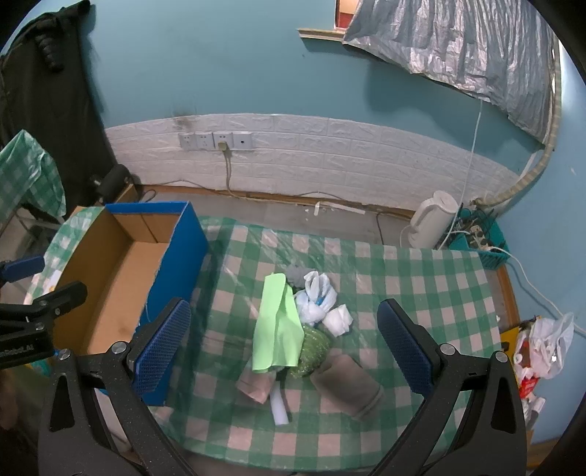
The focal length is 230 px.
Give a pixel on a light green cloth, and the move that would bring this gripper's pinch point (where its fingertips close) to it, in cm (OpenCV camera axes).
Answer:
(278, 322), offset (-0.7, 7.8, 16.0)

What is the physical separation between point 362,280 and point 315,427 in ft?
0.86

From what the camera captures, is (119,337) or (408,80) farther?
(408,80)

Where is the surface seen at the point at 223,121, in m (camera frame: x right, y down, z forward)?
(-0.233, -0.450, 0.780)

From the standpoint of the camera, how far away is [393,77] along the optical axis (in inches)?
21.03

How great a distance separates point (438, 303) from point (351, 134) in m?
0.64

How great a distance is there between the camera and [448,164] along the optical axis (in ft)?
2.37

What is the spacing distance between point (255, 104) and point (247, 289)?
66.3 cm

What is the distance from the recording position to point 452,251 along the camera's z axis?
1.306 ft

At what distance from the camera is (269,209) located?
1010 millimetres

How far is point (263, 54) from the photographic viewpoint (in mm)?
558

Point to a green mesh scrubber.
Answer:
(313,350)

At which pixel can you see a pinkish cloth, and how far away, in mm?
[256, 386], 240 mm

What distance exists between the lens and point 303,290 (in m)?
0.35

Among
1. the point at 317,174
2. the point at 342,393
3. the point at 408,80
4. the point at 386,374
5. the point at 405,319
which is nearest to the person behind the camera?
the point at 405,319

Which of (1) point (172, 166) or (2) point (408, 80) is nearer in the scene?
(2) point (408, 80)

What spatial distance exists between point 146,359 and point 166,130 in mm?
1032

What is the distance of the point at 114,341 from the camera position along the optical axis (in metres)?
0.28

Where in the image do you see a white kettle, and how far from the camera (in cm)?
(432, 223), 74.4 cm

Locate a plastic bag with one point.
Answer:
[546, 348]

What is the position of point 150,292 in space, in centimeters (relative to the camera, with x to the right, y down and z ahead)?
(-15.7, 6.6, 22.9)

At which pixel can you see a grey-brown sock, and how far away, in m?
(348, 385), 0.231 m

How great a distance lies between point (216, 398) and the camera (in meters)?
0.25
